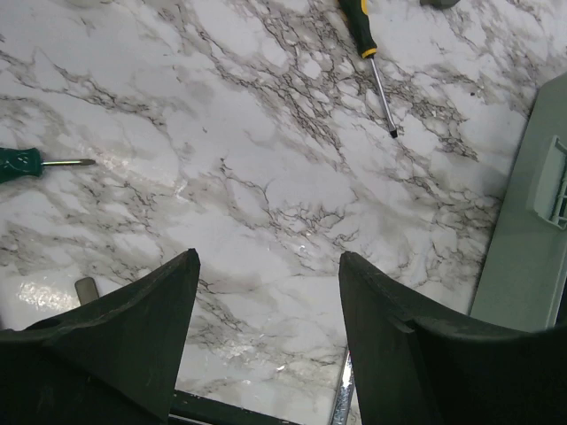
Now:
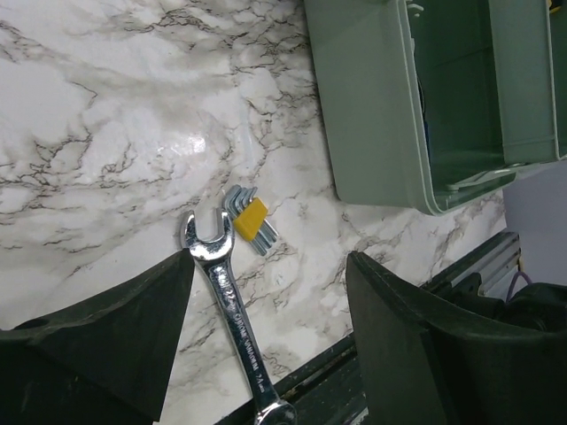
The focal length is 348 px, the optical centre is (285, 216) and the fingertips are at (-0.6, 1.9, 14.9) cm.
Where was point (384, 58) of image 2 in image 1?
[544, 264]
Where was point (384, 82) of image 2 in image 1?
[537, 279]
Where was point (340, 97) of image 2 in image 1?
[499, 274]
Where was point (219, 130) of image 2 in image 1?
[406, 250]
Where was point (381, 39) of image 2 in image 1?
[548, 251]
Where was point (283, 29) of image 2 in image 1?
[478, 213]
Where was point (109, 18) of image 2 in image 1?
[384, 168]
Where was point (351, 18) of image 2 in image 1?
[532, 228]
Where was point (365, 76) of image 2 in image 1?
[524, 269]
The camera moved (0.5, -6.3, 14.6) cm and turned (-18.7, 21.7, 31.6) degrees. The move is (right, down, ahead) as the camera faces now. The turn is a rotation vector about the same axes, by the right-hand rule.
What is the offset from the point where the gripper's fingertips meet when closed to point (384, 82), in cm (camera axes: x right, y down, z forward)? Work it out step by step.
Match in image 1: (537, 279)
Lens distortion: small, but there's too little parallax to triangulate reliably
Depth ≈ 27.4 cm
Right of the camera = (x - centre x) × depth / focal length = (384 - 285) × 27.4 / 348 = 7.8 cm
Down from the camera = (y - centre y) × depth / focal length = (82 - 216) × 27.4 / 348 = -10.6 cm
From the fingertips = (right, down, depth) - fingertips = (7.8, -10.6, 27.4) - (-0.6, 1.9, 14.9) = (8.4, -12.5, 12.5) cm
Between the fingers? no
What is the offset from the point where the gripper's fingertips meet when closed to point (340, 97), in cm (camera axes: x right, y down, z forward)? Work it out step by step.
Match in image 1: (499, 274)
Lens distortion: small, but there's too little parallax to triangulate reliably
Depth ≈ 31.8 cm
Right of the camera = (x - centre x) × depth / focal length = (340 - 285) × 31.8 / 348 = 5.0 cm
Down from the camera = (y - centre y) × depth / focal length = (97 - 216) × 31.8 / 348 = -10.9 cm
From the fingertips = (right, down, depth) - fingertips = (5.0, -10.9, 31.8) - (-0.6, 1.9, 14.9) = (5.6, -12.8, 16.9) cm
Between the fingers? no
